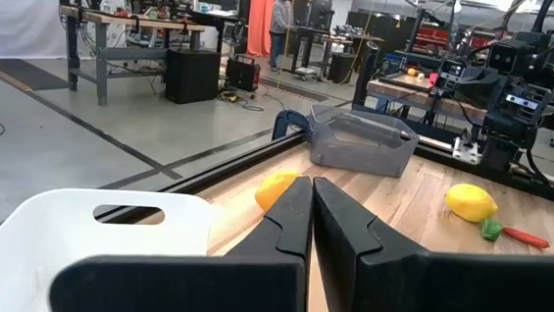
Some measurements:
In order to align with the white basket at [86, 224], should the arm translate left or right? left
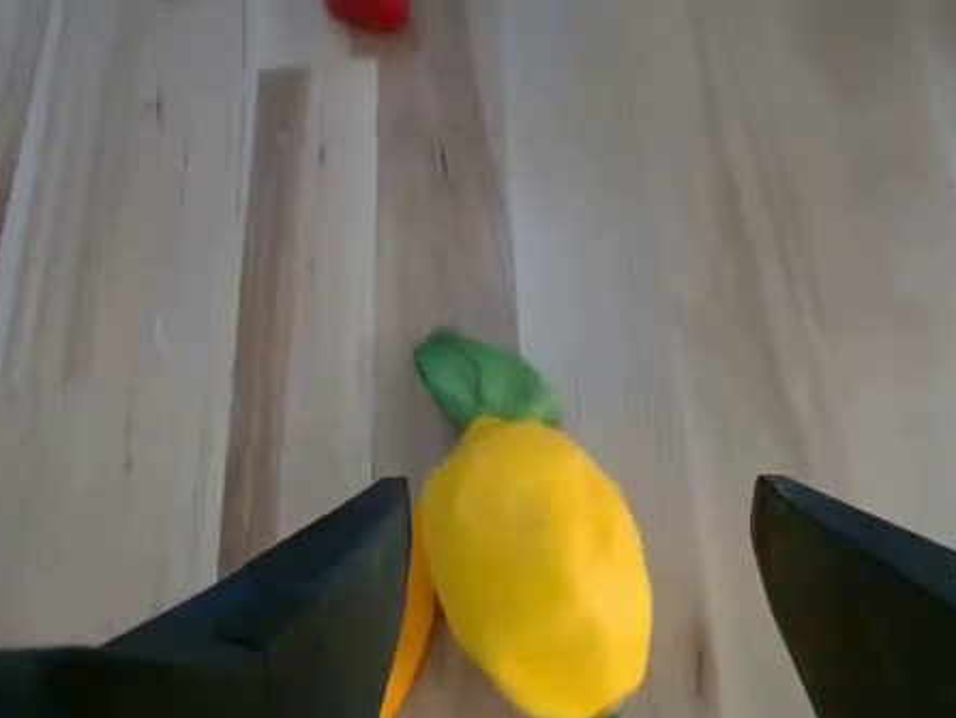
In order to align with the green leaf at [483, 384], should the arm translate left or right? left
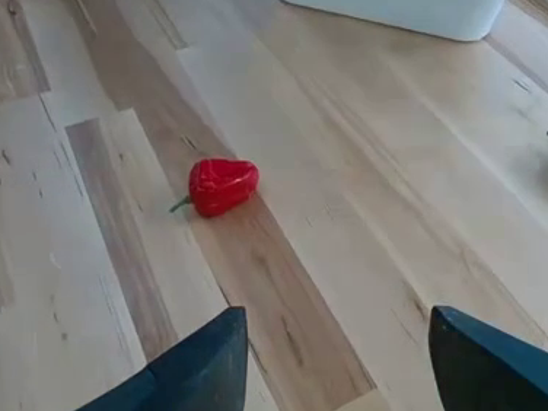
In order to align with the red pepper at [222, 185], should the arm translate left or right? left
